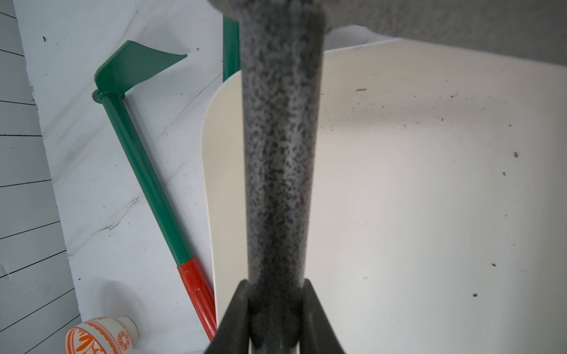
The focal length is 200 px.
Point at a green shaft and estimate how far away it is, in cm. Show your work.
Location: (113, 103)
Edges: (108, 93), (186, 261)
Apparent span = √((186 − 108)² + (261 − 93)²) = 185 px
Real span ≈ 22.5 cm
Depth = focal length × real span ÷ apparent span = 200 × 22.5 ÷ 185 = 24.3 cm
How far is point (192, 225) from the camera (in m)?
0.267
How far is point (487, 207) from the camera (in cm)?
16.4
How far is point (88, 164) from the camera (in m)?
0.319
